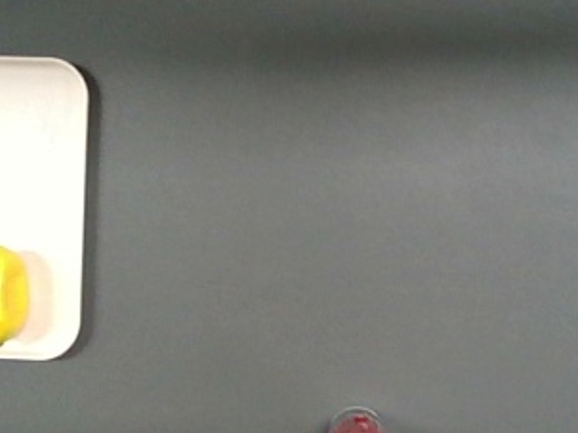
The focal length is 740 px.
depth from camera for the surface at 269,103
26.0 inches
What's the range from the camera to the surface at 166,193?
26.2 inches
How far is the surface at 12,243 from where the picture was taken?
26.5 inches
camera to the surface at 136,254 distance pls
26.2 inches
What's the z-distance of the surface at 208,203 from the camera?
26.1 inches
